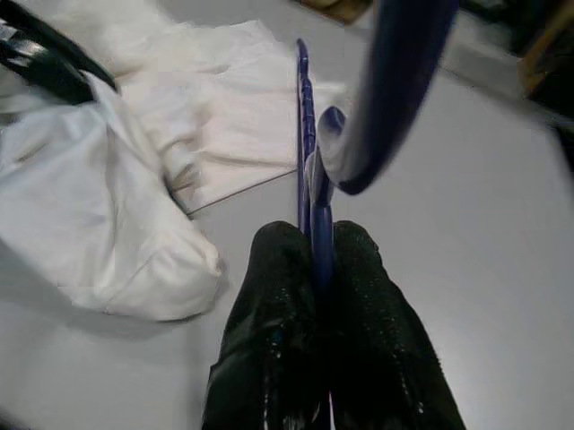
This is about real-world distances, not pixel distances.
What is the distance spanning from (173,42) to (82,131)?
0.273 metres

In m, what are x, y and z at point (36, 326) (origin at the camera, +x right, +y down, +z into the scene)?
(-0.129, 0.059, 0.186)

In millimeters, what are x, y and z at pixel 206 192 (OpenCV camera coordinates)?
(-60, -15, 273)

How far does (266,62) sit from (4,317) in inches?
14.54

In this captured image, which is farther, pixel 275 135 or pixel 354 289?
pixel 275 135

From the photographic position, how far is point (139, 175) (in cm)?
20.3

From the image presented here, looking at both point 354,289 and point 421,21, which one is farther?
point 354,289

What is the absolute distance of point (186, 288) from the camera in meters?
0.194

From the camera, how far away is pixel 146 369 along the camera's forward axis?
18.6 cm

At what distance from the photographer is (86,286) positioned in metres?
0.179

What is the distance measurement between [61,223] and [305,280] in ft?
0.520

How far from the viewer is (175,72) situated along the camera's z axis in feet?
1.204

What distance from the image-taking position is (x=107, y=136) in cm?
19.9

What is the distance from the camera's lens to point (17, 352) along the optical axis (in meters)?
0.176

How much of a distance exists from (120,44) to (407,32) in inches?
16.49

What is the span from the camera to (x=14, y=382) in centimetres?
16.9

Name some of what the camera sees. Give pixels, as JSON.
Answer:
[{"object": "dark blue wire hanger", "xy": [305, 134]}]

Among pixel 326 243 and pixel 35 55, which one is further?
pixel 35 55
